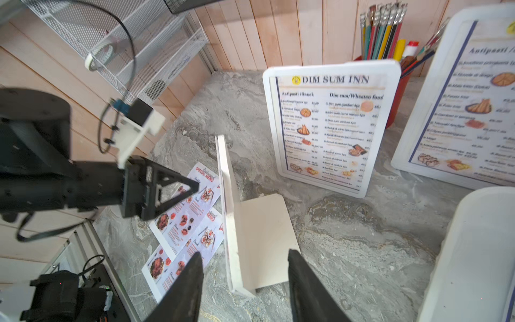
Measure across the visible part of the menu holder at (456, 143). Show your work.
Actual size ≈ 22.9 cm
Opposite edges: (453, 17), (453, 183)
Size in the image = 183 - 17 = 166 px
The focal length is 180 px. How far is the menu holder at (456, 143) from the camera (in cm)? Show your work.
Distance = focal length * actual size / size in the image = 180 * 22.9 / 166 = 24.8 cm
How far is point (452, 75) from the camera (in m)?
0.22
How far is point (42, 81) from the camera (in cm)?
47.1
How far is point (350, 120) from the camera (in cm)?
24.8
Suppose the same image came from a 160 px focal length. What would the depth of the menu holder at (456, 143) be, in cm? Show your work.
Distance = focal length * actual size / size in the image = 160 * 22.9 / 166 = 22.1 cm
